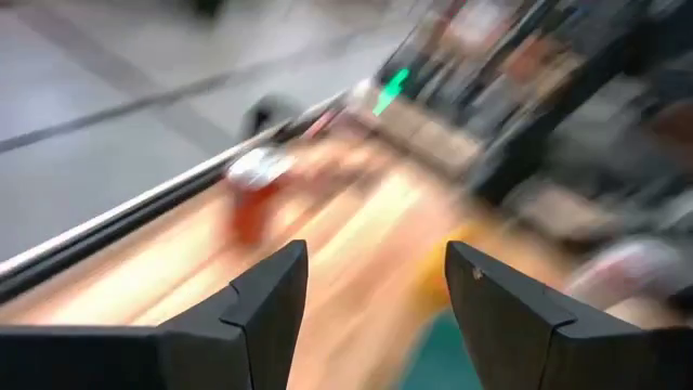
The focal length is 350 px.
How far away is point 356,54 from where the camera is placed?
11.896 feet

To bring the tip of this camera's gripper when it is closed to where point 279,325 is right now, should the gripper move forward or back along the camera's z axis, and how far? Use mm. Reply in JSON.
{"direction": "back", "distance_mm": 33}

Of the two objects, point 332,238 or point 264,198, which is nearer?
point 264,198

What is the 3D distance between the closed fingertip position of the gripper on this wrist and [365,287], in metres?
0.375

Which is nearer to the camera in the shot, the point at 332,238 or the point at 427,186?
the point at 332,238

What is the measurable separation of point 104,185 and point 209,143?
22.39 inches

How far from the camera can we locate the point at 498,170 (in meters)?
0.655

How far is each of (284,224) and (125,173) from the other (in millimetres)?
1432

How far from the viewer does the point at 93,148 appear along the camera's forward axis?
164.0 centimetres

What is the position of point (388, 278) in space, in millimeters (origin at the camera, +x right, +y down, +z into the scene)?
(55, 114, 494)

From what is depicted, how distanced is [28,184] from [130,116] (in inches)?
24.98

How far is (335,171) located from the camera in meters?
0.629

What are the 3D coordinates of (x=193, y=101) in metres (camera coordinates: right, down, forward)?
(-0.966, -0.601, 2.171)

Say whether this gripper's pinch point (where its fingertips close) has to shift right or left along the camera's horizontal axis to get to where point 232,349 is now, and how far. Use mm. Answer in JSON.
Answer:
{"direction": "left", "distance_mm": 28}

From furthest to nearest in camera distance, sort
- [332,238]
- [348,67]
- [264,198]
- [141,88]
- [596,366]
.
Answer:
[348,67] > [141,88] > [332,238] > [264,198] > [596,366]

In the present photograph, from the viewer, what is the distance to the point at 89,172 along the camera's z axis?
1.532m

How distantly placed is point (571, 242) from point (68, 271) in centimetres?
76.1

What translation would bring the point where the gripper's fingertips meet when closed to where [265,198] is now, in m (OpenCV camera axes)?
(-0.100, -0.018, 0.272)

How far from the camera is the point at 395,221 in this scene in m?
0.588

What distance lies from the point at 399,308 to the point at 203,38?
3056 mm

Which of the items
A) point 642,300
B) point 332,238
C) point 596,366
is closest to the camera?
point 596,366

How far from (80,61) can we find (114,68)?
0.180 metres

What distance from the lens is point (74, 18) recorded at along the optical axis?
7.990 feet

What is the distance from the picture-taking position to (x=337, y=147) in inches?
27.03

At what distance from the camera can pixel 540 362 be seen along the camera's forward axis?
63mm

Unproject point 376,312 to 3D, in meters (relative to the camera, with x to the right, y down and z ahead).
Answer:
(0.035, 0.147, 0.449)

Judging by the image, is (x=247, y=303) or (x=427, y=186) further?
(x=427, y=186)
